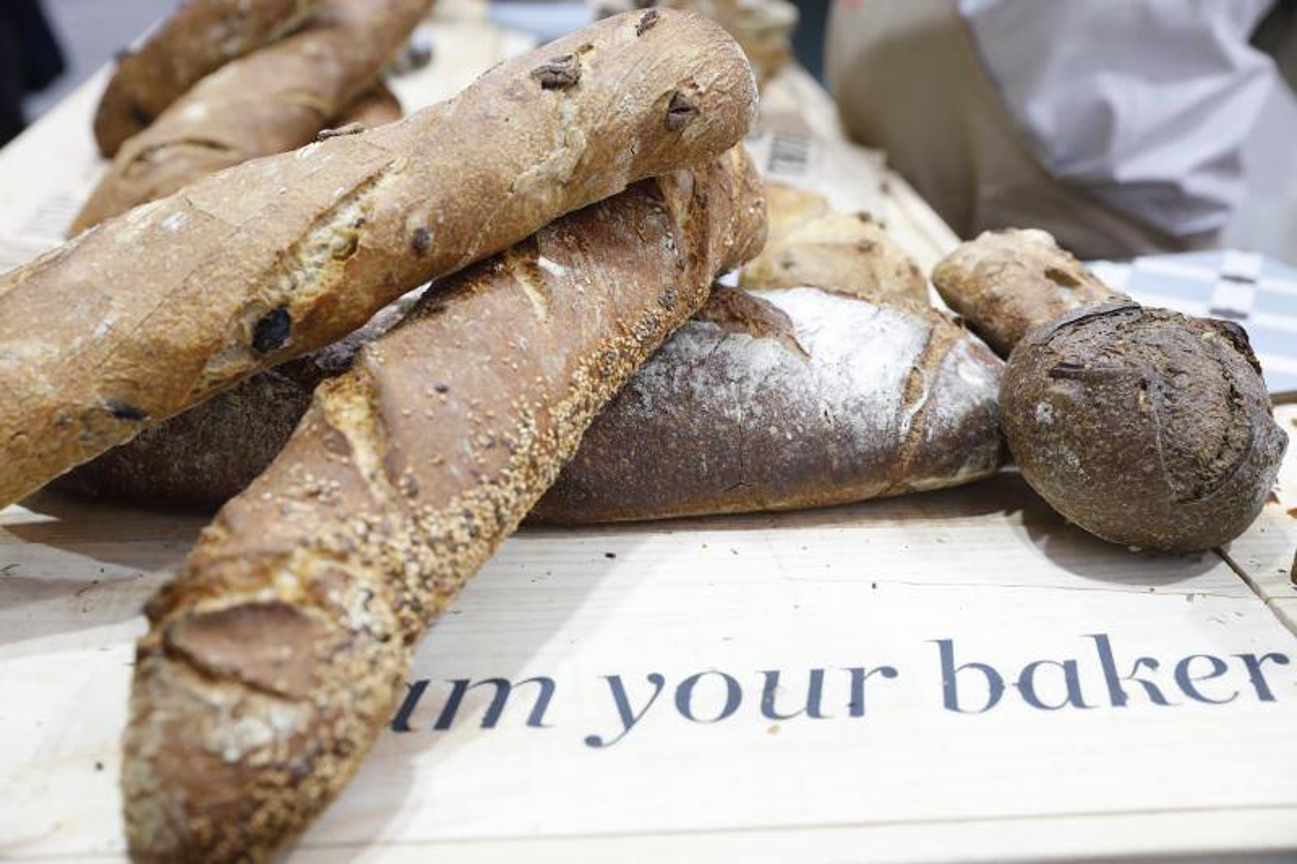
Prompt: How far is the long baguette located at (675,417) to pixel (701,381)?
Response: 18 mm.

Prompt: Distance from the round bread roll located at (1143,425) to the baguette located at (396,513)?
Response: 266 mm.

Prompt: Measure the straight-line distance from pixel (1198,337) to pixel (933,590).
Response: 139 mm.

Prompt: which is nearer, the long baguette located at (675,417) or the baguette located at (396,513)
Response: The baguette.

Prompt: Depth to the round bread roll located at (1143,425), please.
Response: 546 mm.

